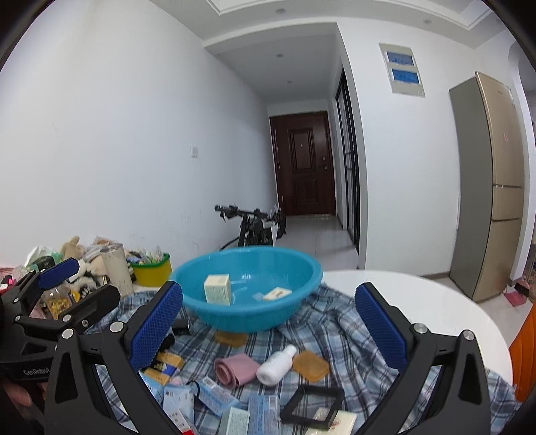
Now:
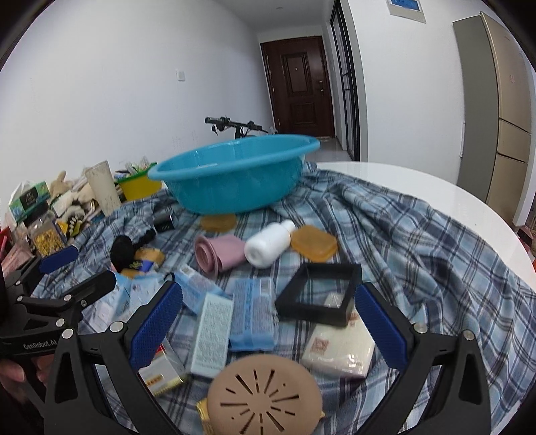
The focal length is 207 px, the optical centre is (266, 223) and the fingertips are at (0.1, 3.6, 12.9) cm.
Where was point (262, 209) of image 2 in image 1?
[269, 329]
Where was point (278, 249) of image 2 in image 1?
[283, 372]
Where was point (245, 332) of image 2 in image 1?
[258, 432]
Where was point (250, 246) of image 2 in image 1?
[261, 372]
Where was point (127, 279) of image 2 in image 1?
[159, 385]
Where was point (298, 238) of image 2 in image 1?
[299, 362]
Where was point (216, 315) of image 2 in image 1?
[238, 421]
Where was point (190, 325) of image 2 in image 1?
[213, 422]
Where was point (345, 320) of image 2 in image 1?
[327, 427]
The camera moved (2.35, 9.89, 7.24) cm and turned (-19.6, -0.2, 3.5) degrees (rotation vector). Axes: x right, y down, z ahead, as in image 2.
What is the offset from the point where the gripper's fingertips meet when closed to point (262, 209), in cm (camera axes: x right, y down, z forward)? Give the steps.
Same point in image 1: (269, 329)
Lens distortion: too large to triangulate
Depth ≈ 37.9 cm
Right of the camera = (x - centre x) · depth / focal length = (262 - 266) · 37.9 / 207 = -0.7 cm
Down from the camera = (y - centre y) · depth / focal length = (209 - 223) · 37.9 / 207 = -2.6 cm
Offset = (right, down, depth) - fingertips = (-0.7, -2.6, 37.9) - (0.1, 3.6, 12.9) = (-0.8, -6.2, 25.0) cm
Between the fingers? no
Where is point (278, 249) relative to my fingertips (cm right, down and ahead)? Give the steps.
Same point in image 1: (283, 372)
Lens distortion: too large to triangulate
Depth ≈ 24.1 cm
Right of the camera = (x - centre x) · depth / focal length = (278 - 266) · 24.1 / 207 = 1.4 cm
Down from the camera = (y - centre y) · depth / focal length = (249 - 223) · 24.1 / 207 = 3.0 cm
Offset = (right, down, depth) - fingertips = (1.4, 3.0, 24.1) - (0.1, 3.6, 12.9) = (1.3, -0.6, 11.2) cm
Between the fingers? no
